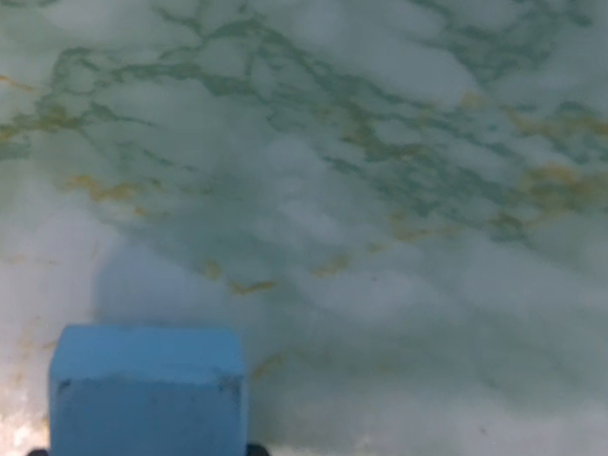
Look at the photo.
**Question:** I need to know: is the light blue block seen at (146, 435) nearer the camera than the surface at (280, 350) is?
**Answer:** yes

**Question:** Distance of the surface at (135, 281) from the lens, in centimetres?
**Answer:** It's about 10.1cm away.

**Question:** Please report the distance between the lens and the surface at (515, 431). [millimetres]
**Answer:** Approximately 125mm.

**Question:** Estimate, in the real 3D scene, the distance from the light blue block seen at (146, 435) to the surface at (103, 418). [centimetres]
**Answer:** I'd say 0.6cm.

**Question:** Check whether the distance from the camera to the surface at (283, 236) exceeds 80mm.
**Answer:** yes

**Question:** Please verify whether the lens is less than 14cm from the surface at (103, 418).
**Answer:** yes

